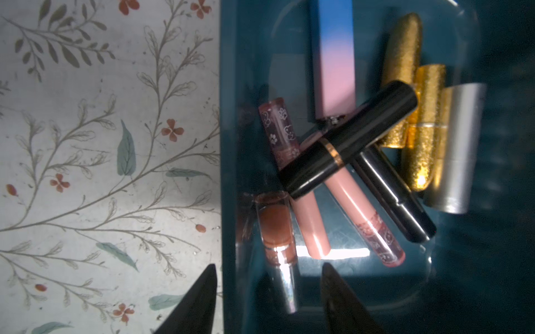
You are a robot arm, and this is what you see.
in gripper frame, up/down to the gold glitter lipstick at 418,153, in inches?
up 1.6
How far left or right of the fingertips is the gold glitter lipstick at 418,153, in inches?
right 3.8
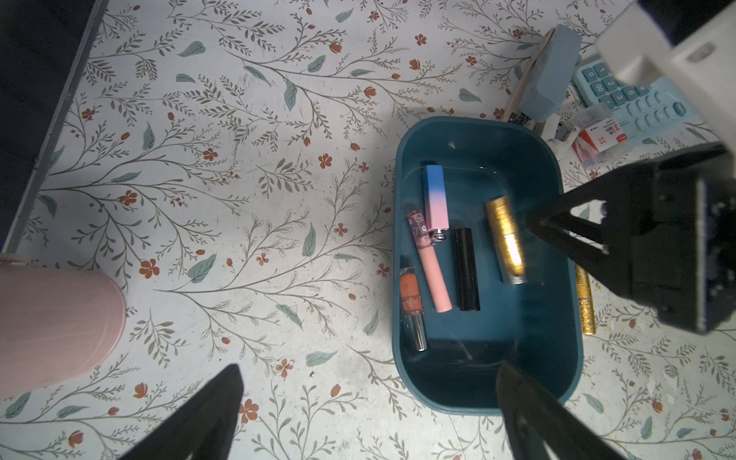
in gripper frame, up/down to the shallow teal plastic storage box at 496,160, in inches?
up 0.8
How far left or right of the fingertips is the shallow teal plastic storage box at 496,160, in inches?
right 5.9
